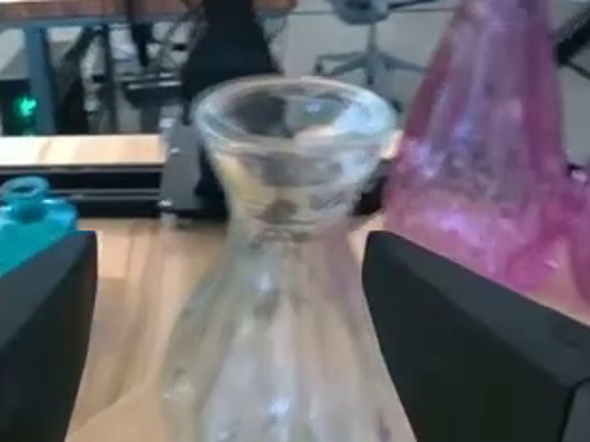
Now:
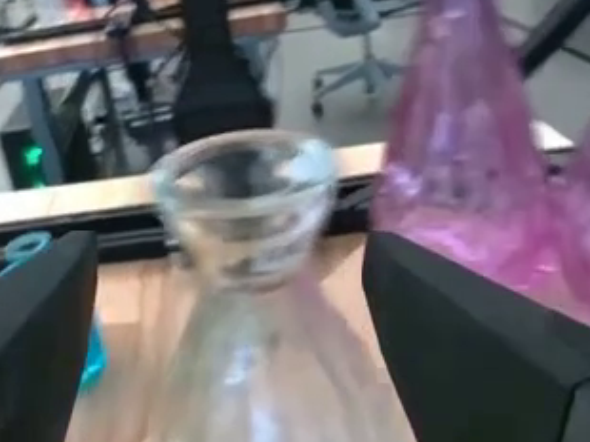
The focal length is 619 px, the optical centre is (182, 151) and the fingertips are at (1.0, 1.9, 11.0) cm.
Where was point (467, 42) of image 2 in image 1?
[505, 26]
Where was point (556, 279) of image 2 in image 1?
[564, 276]
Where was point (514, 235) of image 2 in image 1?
[527, 228]
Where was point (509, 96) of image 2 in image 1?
[541, 85]
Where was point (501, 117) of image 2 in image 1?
[531, 106]
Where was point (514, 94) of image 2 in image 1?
[548, 83]
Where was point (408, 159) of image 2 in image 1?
[430, 140]
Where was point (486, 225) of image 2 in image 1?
[500, 216]
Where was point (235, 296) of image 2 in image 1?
[266, 241]
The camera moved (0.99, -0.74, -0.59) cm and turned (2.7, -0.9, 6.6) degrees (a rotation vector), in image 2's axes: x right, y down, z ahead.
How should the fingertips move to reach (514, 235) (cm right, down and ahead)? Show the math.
Match in image 1: (527, 228)
Lens distortion: small
With the camera's turn undone = (527, 228) rotated by (-2.7, 0.9, -6.6) degrees = (550, 217)
Disparity in x = 550 - 514 = 36 px
Pixels from centre = 550 - 182 = 368 px
Depth = (focal length * move right - pixels from centre * move ahead) / disparity = (619 * 0.99 - 368 * (-0.59)) / 36 = (612.81 - (-217.12)) / 36 = 829.93 / 36 = 23.1 cm
Right of the camera = (x - centre x) * depth / focal length = (514 - 182) * 23.1 / 619 = 12.4 cm
Down from the camera = (y - centre y) * depth / focal length = (235 - 151) * 23.1 / 619 = 3.1 cm
From the fingertips = (right, down, depth) - fingertips = (12.4, 3.1, 23.1) - (1.0, 1.9, 11.0) = (11.4, 1.2, 12.1) cm
If I closed now, would that point be between the fingertips? no
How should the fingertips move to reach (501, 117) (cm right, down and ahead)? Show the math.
Match in image 1: (531, 106)
Lens distortion: small
With the camera's turn undone = (531, 106) rotated by (-2.7, 0.9, -6.6) degrees = (537, 94)
Disparity in x = 537 - 501 = 36 px
Pixels from centre = 537 - 182 = 355 px
Depth = (focal length * move right - pixels from centre * move ahead) / disparity = (619 * 0.99 - 355 * (-0.59)) / 36 = (612.81 - (-209.45)) / 36 = 822.26 / 36 = 22.8 cm
Right of the camera = (x - centre x) * depth / focal length = (501 - 182) * 22.8 / 619 = 11.7 cm
Down from the camera = (y - centre y) * depth / focal length = (117 - 151) * 22.8 / 619 = -1.3 cm
From the fingertips = (right, down, depth) - fingertips = (11.7, -1.3, 22.8) - (1.0, 1.9, 11.0) = (10.7, -3.2, 11.8) cm
If I closed now, would that point be between the fingertips? no
